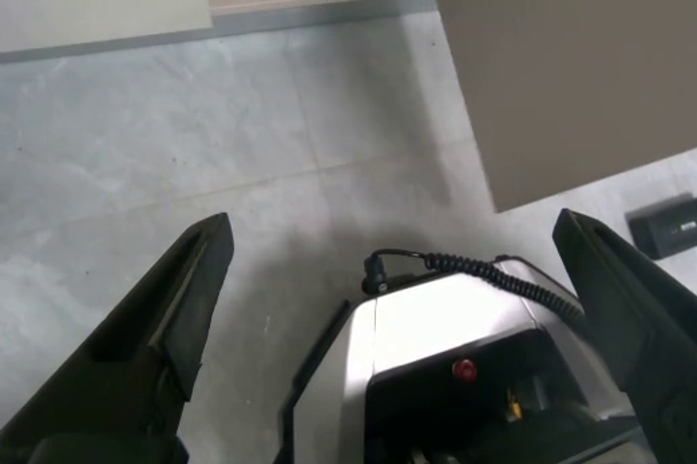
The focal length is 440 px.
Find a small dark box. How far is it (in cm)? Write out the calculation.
Pixel: (673, 229)
Opposite edges: (670, 206), (686, 249)
Size in the image = √((686 - 670)² + (249 - 206)²) = 46 px
True size ≈ 9.4 cm
Depth = focal length × true size / size in the image = 440 × 9.4 / 46 = 89.9 cm
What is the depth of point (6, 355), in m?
0.646
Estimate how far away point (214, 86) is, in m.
0.758
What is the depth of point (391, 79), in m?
0.840
